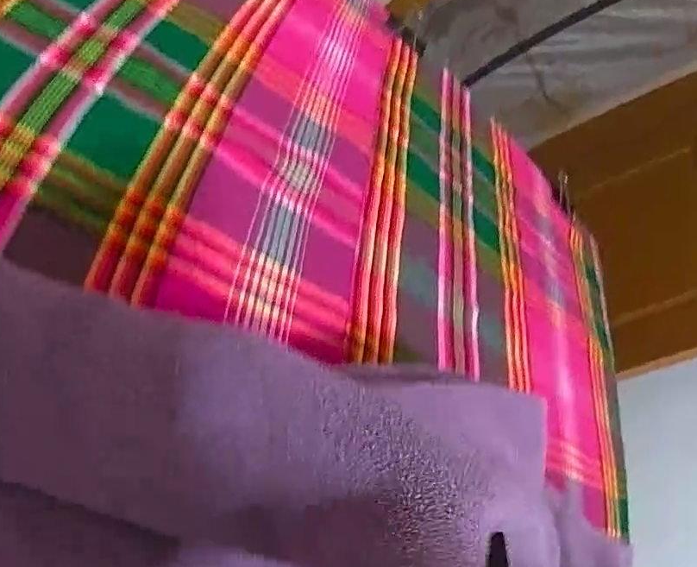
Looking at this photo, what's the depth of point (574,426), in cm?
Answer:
39.4
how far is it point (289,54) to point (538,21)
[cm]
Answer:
145.7
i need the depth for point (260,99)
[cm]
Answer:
29.2
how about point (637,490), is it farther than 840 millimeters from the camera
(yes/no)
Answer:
Yes
